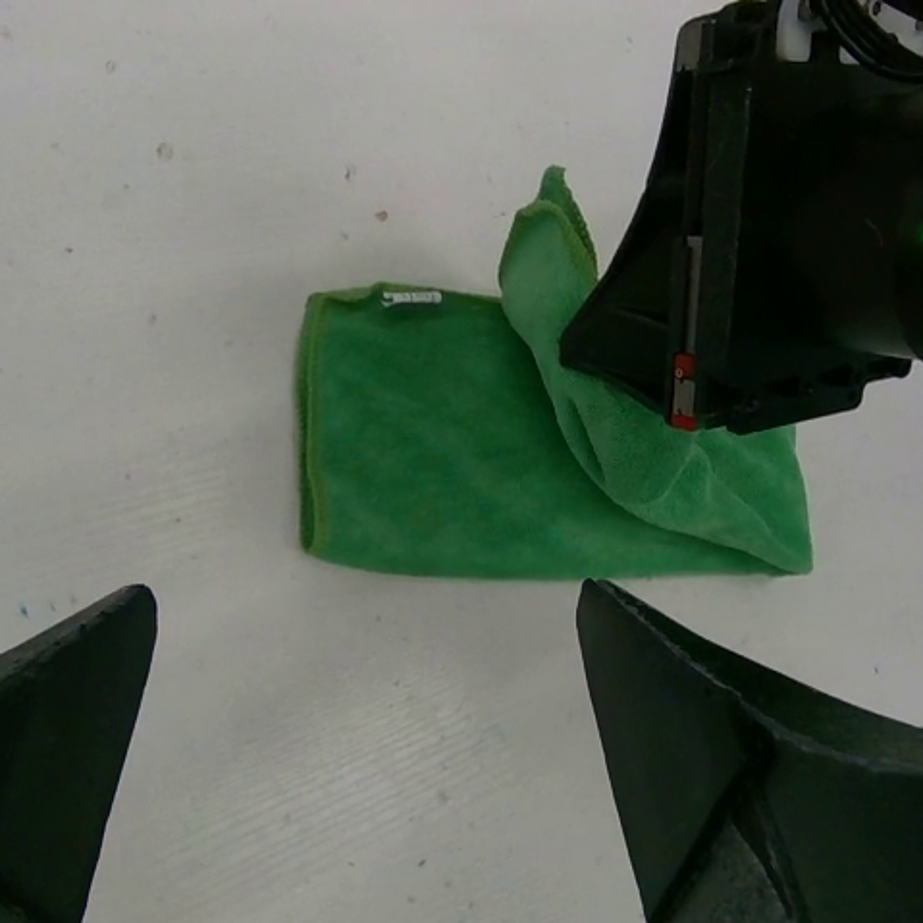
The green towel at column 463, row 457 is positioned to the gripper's right.
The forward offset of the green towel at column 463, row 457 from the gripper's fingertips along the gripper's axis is 16.9 cm.
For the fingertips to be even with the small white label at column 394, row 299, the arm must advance 22.7 cm.
